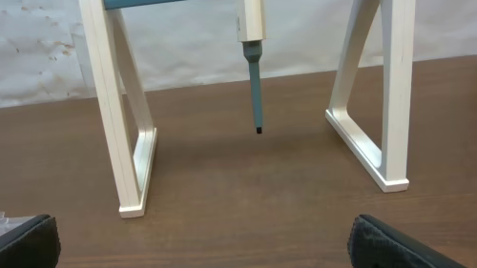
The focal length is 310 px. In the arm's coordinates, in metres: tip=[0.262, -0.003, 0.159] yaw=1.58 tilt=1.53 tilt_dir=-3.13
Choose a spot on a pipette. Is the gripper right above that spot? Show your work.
Pipette: pixel (248, 7)
Spot straight below the gripper: below the image
Gap right in the image ≈ 0.037 m
Gap up in the image ≈ 0.204 m
Image right, in the arm's axes = (cos(yaw), sin(yaw)) = (cos(1.58), sin(1.58)) = (-0.009, 1.000)
Image up, in the arm's axes = (-sin(yaw), cos(yaw)) = (-1.000, -0.009)
Move = gap right × image right + gap up × image up = 0.037 × (-0.009, 1.000) + 0.204 × (-1.000, -0.009) = (-0.204, 0.035) m
Target = tip + move = (0.262, -0.003) + (-0.204, 0.035) = (0.058, 0.032) m
Distance to move = √((-0.204)² + 0.035²) = 0.207 m
Lined up (within 0.02 m)? 0.207 ≥ 0.02, so no
